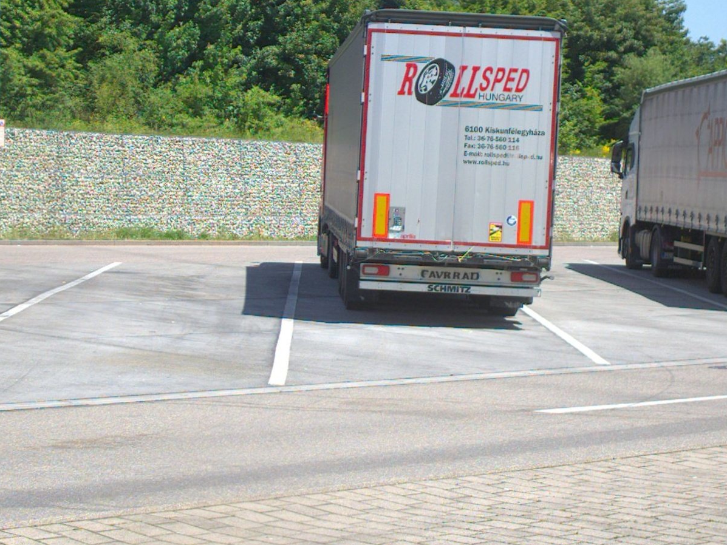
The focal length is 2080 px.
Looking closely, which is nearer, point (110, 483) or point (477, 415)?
point (110, 483)

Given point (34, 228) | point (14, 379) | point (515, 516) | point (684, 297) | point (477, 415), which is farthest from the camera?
point (34, 228)

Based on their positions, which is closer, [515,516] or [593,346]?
[515,516]

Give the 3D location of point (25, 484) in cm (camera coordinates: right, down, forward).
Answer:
(-188, 117, 1157)

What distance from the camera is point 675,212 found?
4308 centimetres

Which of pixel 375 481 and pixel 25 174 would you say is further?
pixel 25 174

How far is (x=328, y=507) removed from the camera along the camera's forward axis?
32.1ft

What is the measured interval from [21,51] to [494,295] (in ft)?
81.8

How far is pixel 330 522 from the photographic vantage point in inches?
374

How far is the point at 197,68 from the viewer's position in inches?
2265

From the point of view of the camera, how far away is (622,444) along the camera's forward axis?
46.3 feet

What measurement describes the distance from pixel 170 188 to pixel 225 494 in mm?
41536

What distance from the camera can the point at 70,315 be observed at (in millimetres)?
25921

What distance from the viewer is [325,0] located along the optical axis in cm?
5976

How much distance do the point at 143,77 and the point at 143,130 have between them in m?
1.91

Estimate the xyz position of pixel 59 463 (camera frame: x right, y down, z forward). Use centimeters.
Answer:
(-184, 115, 1262)

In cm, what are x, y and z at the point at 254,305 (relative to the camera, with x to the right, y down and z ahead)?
(-154, 46, 2928)

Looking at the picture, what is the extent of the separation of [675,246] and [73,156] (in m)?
15.2

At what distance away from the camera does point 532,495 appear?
1045cm

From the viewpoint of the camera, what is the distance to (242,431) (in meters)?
14.7

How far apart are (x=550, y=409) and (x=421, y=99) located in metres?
10.5

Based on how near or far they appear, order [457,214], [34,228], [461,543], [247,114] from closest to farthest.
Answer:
[461,543] < [457,214] < [34,228] < [247,114]

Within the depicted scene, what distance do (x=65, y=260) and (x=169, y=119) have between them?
16285 mm
